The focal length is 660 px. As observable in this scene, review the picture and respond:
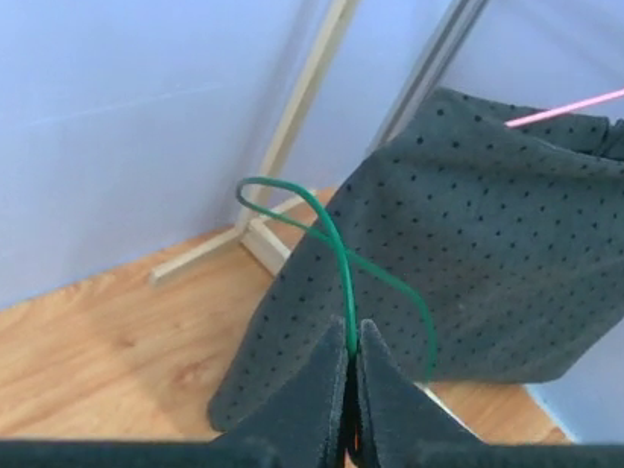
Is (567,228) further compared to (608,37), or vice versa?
(608,37)

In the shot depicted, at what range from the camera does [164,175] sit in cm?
66.5

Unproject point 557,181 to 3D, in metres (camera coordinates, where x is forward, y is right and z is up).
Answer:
(0.493, 0.190, 0.040)

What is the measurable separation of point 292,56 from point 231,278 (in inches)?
10.54

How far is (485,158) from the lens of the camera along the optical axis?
42.4cm

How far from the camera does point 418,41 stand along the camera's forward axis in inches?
31.02

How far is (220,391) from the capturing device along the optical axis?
0.586 meters

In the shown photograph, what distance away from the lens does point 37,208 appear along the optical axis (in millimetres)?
578

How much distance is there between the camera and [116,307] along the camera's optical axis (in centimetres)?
69.8

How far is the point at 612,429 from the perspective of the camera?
813 millimetres

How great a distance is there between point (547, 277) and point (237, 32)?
0.341 metres

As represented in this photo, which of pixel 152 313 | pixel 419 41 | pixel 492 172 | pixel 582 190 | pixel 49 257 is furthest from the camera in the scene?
pixel 419 41

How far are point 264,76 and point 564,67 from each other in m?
0.341

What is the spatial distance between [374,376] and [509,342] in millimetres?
621

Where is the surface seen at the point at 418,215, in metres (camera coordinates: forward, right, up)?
(0.454, 0.074, 0.013)

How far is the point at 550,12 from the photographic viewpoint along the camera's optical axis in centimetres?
71.7

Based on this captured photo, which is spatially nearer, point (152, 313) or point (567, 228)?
point (567, 228)
